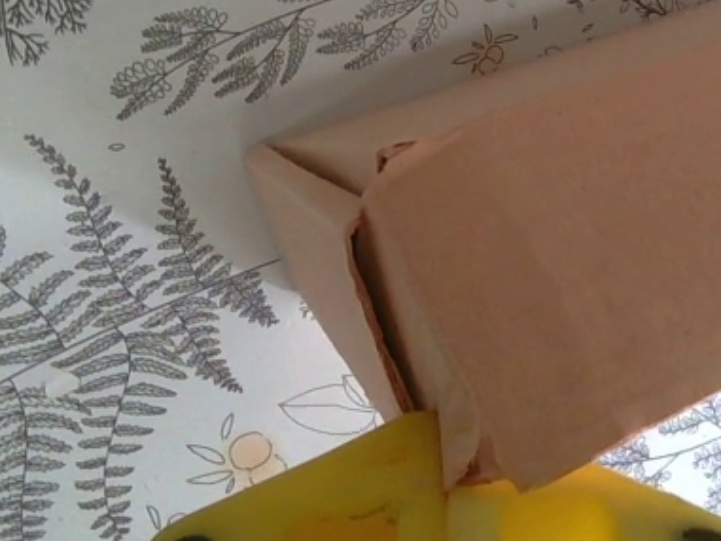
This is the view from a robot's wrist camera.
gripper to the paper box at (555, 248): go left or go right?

Right, as far as I can tell.

